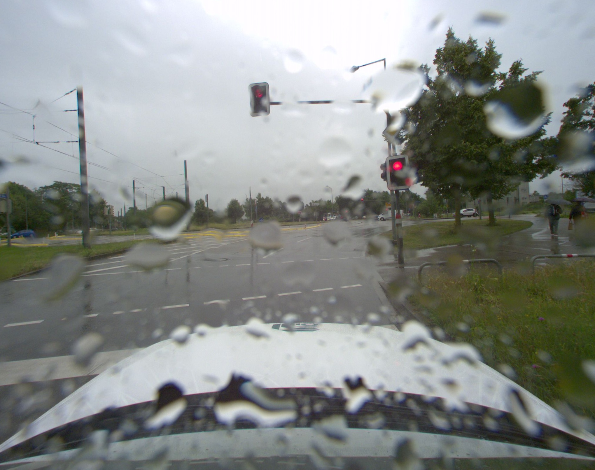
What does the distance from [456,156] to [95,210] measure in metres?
82.7

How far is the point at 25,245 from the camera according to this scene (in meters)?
21.7

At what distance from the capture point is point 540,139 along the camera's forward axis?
20.6m

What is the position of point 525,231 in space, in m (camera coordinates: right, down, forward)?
(13.32, -0.27, 16.90)

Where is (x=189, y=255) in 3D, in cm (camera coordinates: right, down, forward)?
(-443, 79, 1160)

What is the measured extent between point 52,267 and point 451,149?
679 inches

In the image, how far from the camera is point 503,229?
19516 millimetres

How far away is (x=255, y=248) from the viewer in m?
21.1

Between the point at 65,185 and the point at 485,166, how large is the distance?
8949cm

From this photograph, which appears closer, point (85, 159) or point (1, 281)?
point (1, 281)

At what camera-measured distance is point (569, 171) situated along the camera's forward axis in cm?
3500

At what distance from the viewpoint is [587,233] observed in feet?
45.4

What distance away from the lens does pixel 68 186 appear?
7062 centimetres

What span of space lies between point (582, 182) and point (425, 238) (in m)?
40.8

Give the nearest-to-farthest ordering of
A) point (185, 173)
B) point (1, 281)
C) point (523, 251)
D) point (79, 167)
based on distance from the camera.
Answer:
point (1, 281)
point (523, 251)
point (79, 167)
point (185, 173)

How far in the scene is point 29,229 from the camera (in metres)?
67.0

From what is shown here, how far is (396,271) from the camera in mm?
7376

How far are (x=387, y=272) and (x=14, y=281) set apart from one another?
9801 mm

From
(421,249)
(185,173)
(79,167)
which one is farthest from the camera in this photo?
(185,173)

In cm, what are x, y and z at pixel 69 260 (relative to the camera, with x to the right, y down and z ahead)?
(-785, 84, 965)

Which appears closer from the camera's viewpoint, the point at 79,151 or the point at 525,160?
the point at 79,151

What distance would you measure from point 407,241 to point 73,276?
43.0 ft

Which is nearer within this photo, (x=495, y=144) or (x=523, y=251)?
(x=523, y=251)
